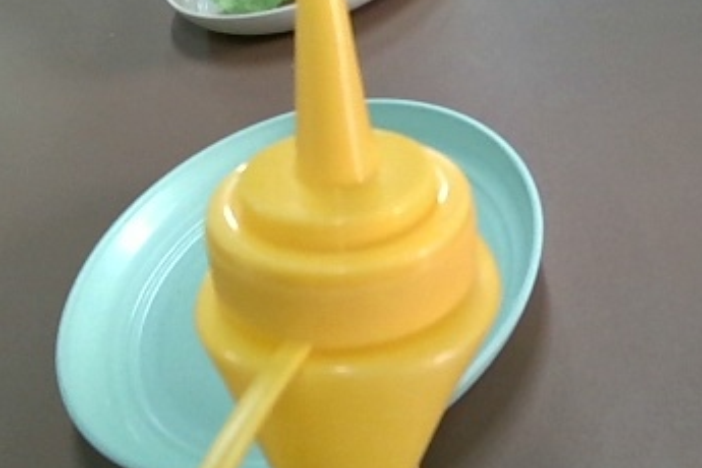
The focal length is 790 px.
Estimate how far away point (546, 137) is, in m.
0.37
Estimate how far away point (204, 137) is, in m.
0.44
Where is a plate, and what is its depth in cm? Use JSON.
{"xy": [145, 395], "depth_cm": 29.9}
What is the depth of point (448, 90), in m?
0.41
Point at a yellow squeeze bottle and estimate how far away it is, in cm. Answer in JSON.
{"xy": [348, 249], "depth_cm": 10.5}
